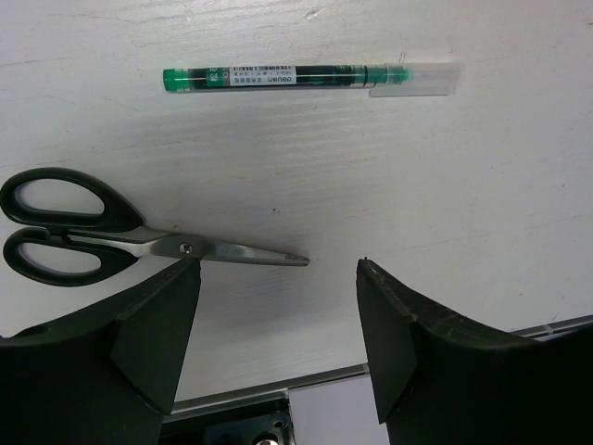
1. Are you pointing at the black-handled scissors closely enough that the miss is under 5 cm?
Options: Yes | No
No
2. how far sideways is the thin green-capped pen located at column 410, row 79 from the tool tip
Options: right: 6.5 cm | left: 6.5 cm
right: 6.5 cm
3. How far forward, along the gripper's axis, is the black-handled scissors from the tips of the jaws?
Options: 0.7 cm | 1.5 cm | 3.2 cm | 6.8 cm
3.2 cm
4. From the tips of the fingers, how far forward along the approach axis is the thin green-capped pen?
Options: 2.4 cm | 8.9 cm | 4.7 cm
8.9 cm
